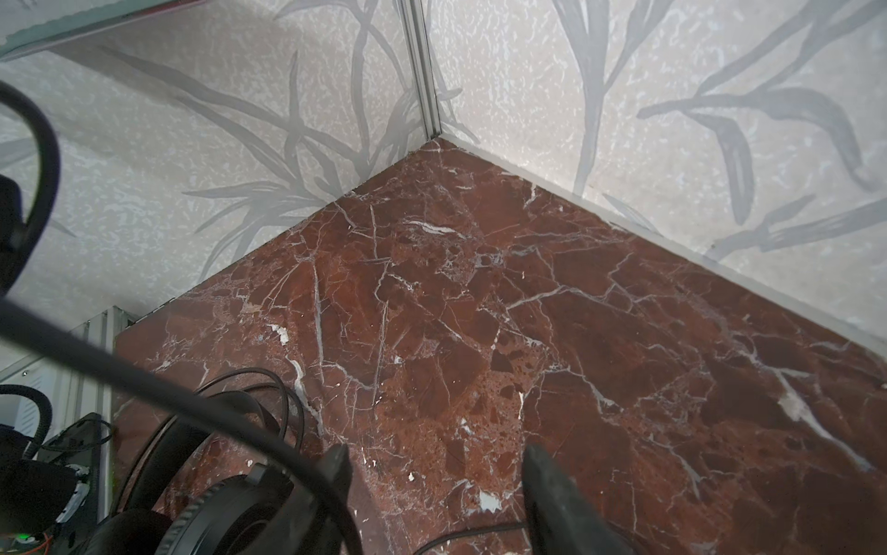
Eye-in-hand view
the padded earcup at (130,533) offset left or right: left 257 millimeters
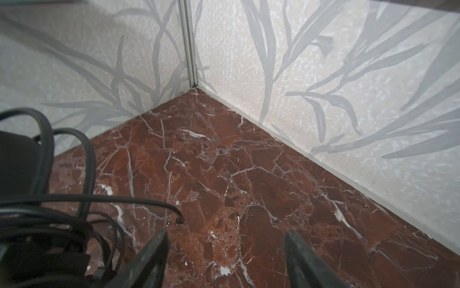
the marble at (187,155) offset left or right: left 107 millimeters
